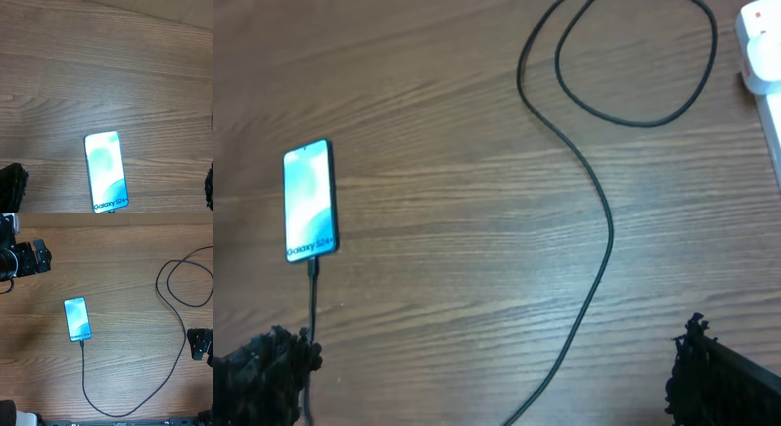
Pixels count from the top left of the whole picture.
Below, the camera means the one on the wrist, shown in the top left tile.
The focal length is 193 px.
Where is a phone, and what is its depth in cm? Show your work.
Location: (106, 171)
Endpoints: (88, 174), (123, 170)
Apparent span = sqrt((123 - 88)^2 + (174 - 170)^2) = 35 px
True span: about 7.4 cm
Depth = focal length * true span / apparent span = 193 * 7.4 / 35 = 40.8 cm
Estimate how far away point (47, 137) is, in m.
0.389
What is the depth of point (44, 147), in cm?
38.4
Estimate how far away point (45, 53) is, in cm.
42.0
